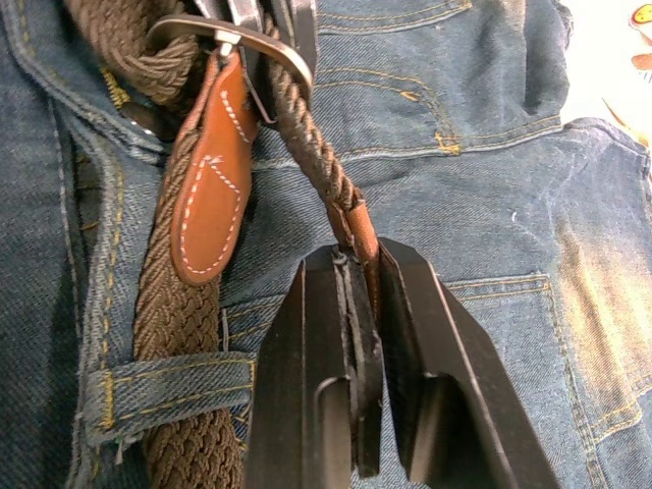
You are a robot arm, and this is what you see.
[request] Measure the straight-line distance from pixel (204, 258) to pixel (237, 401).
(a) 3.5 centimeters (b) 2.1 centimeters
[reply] a
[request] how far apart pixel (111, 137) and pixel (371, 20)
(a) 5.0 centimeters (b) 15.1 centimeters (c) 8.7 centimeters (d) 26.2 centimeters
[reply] b
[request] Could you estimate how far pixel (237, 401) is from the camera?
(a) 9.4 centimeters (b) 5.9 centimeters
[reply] a
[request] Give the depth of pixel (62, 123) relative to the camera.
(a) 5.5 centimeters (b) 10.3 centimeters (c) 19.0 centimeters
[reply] b
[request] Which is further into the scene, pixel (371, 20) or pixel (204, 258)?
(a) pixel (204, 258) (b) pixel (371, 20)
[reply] b
